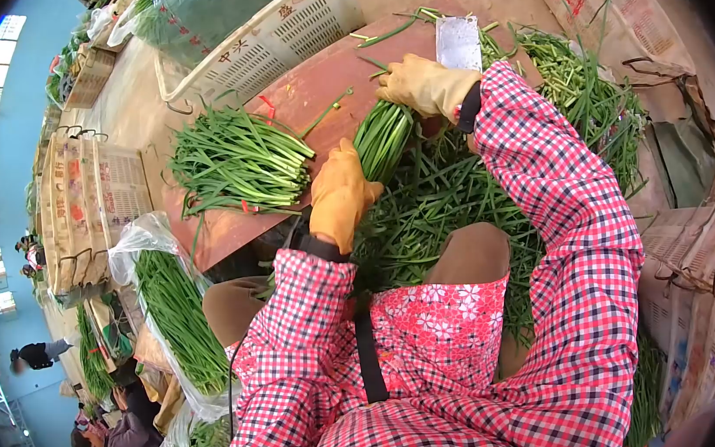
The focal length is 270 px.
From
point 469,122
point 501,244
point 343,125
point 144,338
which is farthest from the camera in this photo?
point 144,338

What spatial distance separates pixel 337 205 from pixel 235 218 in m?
0.30

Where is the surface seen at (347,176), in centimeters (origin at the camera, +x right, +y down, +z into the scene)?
(-1.3, -6.2, 35.0)

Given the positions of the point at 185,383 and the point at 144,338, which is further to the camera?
the point at 144,338

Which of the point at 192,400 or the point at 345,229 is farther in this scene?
the point at 192,400

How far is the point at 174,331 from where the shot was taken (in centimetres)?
64.7

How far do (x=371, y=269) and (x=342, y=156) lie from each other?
0.32 m

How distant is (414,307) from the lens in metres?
0.39

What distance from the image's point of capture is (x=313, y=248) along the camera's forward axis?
33.1 centimetres

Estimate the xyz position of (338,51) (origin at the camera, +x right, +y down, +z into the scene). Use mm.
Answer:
(-35, -342, 453)

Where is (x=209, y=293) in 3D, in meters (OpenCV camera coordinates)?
(-0.282, 0.131, 0.442)

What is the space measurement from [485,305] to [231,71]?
2.815ft

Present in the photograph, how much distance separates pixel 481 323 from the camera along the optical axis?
0.33m

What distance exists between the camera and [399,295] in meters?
0.45

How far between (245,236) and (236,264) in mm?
306

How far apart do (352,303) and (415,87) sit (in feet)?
1.47

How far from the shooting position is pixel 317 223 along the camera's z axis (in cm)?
33.8

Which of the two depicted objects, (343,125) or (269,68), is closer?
(343,125)

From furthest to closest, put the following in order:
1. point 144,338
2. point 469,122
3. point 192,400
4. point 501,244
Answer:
point 144,338 > point 192,400 > point 501,244 > point 469,122

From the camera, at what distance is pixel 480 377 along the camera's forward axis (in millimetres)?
341

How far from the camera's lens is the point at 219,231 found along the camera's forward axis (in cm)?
54.0

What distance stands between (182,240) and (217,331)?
0.960 feet

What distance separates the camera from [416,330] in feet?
1.21
